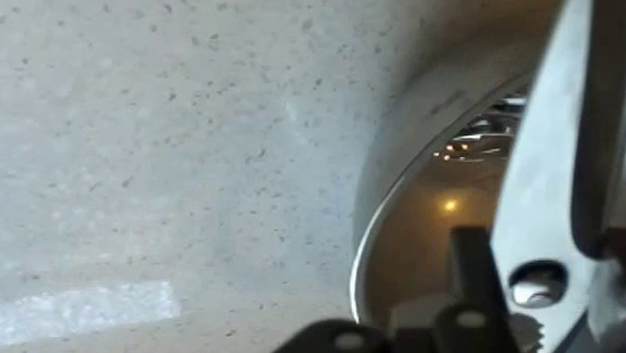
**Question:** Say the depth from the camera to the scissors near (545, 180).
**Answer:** 0.158 m.

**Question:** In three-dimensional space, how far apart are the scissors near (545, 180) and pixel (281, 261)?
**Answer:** 0.280 m.

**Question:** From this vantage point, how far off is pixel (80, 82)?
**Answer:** 0.318 m.

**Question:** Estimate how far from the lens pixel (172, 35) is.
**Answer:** 0.318 m.

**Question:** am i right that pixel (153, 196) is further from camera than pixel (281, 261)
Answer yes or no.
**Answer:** No.

